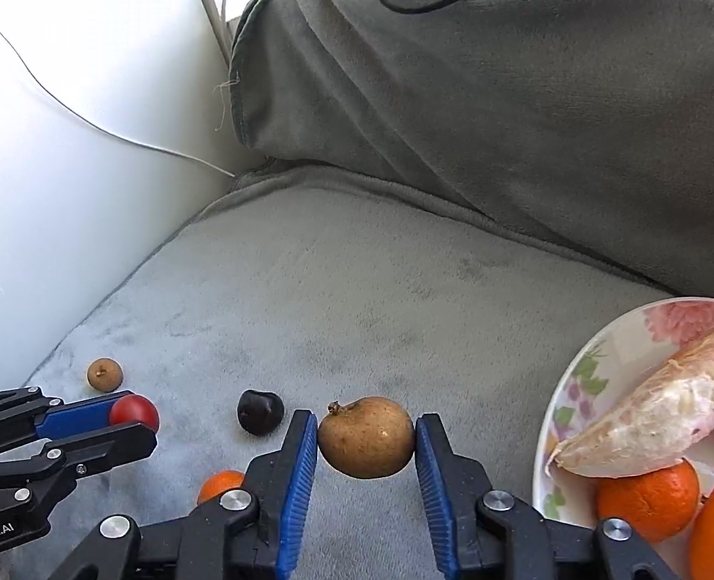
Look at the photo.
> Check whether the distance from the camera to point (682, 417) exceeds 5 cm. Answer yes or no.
Yes
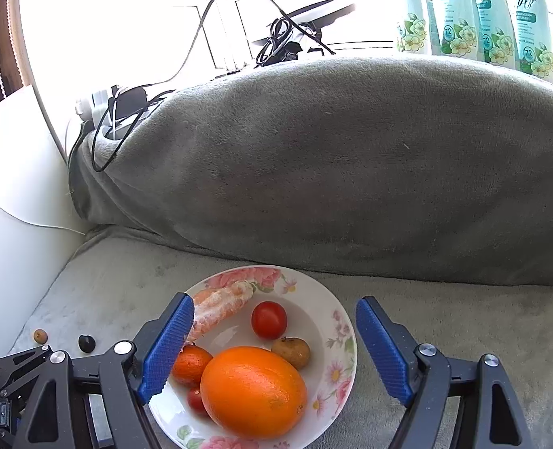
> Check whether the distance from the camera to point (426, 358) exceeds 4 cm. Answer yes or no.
Yes
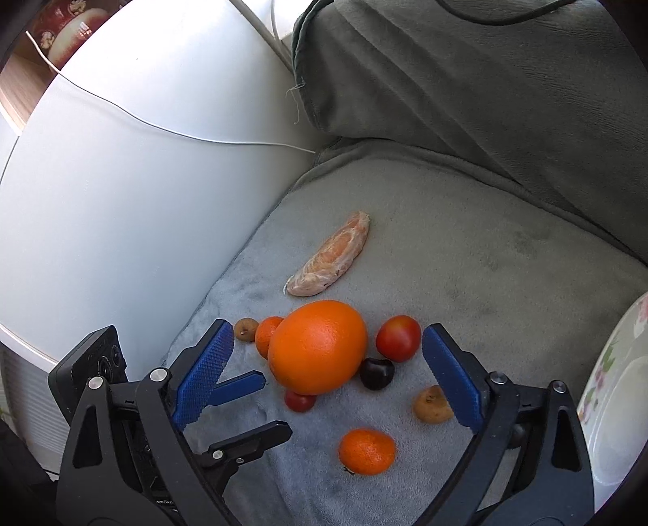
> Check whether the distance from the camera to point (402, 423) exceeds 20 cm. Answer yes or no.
No
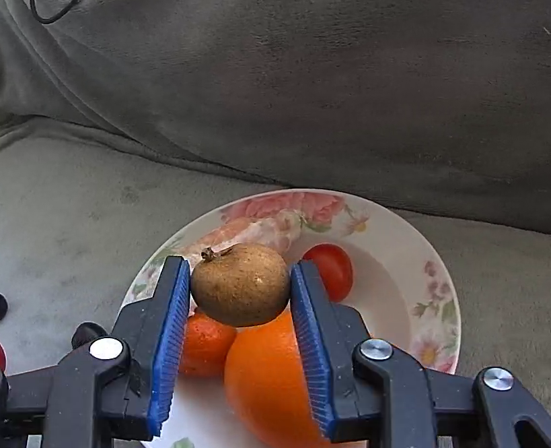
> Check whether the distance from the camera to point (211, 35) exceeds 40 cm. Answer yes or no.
No
